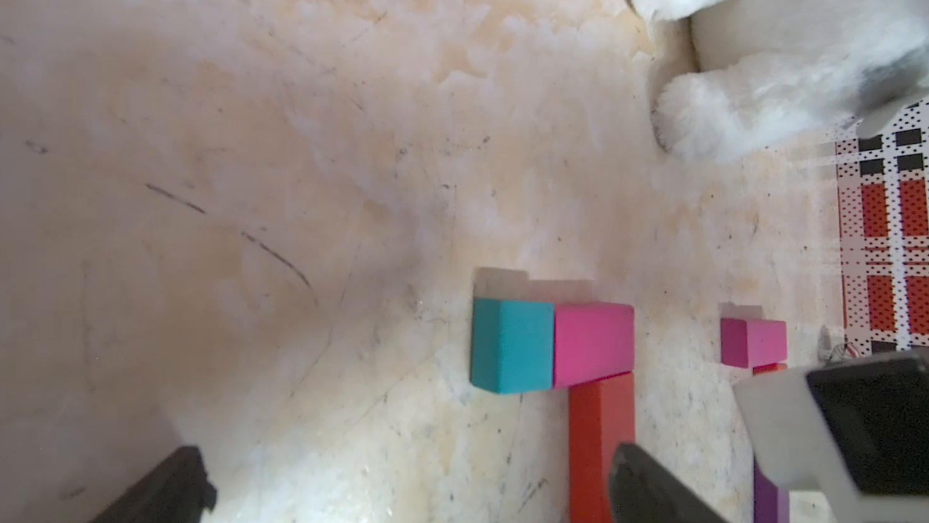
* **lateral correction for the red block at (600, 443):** Right.
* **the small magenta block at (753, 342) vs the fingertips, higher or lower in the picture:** Higher.
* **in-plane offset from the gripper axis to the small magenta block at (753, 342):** 9.4 inches to the right / 4.1 inches down.
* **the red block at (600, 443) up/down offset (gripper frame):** 2.6 inches down.
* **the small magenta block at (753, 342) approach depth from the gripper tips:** 6.3 inches.
